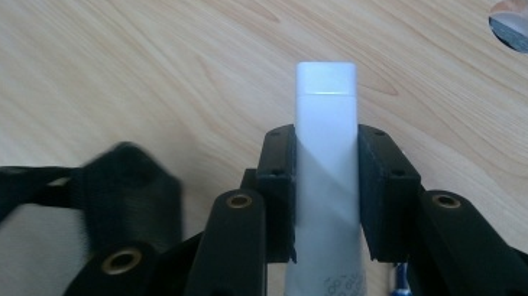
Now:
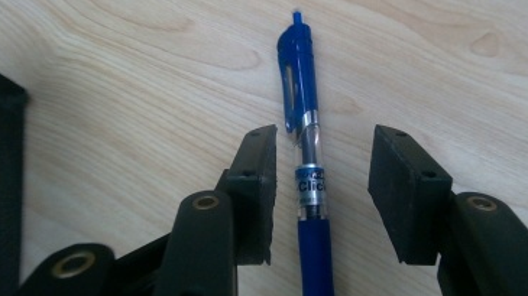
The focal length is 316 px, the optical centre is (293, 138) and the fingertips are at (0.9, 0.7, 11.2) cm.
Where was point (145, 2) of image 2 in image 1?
[272, 114]
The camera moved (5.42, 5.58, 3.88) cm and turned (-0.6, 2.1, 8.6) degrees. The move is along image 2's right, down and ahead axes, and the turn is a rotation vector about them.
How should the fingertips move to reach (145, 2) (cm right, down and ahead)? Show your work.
Same point in image 1: (272, 114)
Lens distortion: small
Without the rotation = (272, 114) rotated by (0.6, -2.1, -8.6) degrees = (257, 115)
Shift in y = 115 - 2 = 113 px
Pixels from centre = 115 - 138 = -23 px
Depth = (focal length · move down - pixels from centre · move ahead) / shift = (316 · 5.58 - (-23) · 3.88) / 113 = (1763.28 - (-89.24)) / 113 = 1852.52 / 113 = 16.4 cm
Right of the camera ≈ -7.8 cm
Down from the camera ≈ -7.2 cm
Offset = (right, down, depth) - fingertips = (-7.8, -7.2, 16.4) - (0.9, 0.7, 11.2) = (-8.7, -7.9, 5.2) cm
Between the fingers? no
